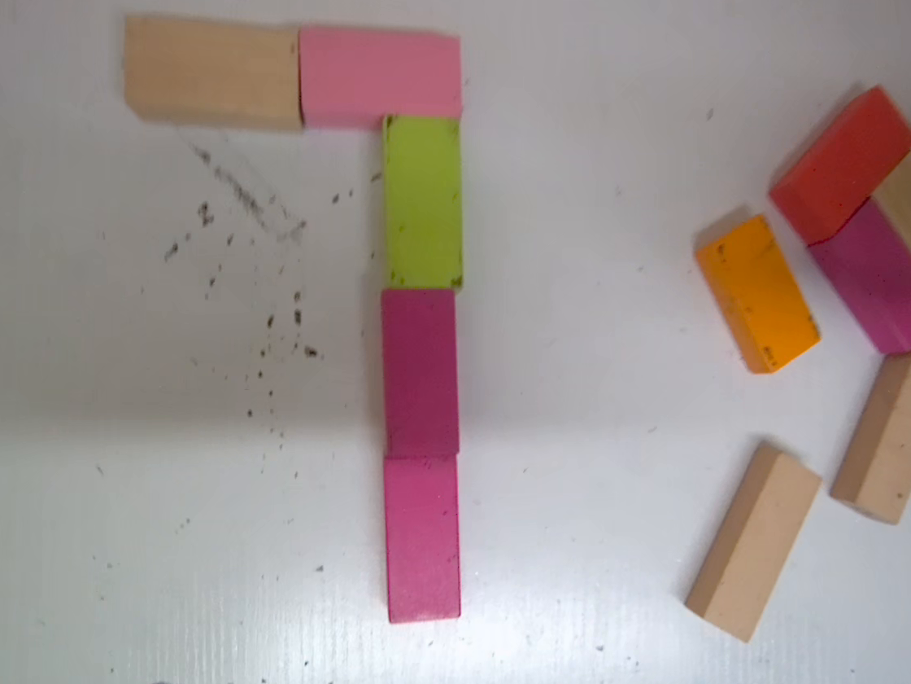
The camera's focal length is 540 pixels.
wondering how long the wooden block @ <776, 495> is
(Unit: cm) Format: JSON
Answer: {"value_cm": 7.4}
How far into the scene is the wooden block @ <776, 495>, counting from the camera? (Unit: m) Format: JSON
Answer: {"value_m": 0.232}
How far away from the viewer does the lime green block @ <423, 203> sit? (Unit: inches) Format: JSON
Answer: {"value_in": 8.1}
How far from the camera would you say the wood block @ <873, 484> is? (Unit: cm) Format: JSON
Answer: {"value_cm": 23.8}
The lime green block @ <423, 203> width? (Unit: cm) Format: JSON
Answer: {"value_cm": 2.9}
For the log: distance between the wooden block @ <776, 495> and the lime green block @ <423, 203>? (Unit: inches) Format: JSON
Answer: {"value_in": 7.3}
